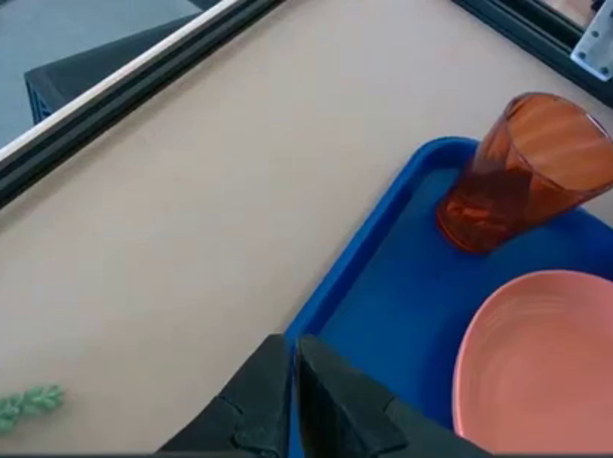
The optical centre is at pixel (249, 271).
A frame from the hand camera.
The camera defines the axes x forward, y left, z up. What's the position of the cup relative to it in millimeters? (408, -252, 93)
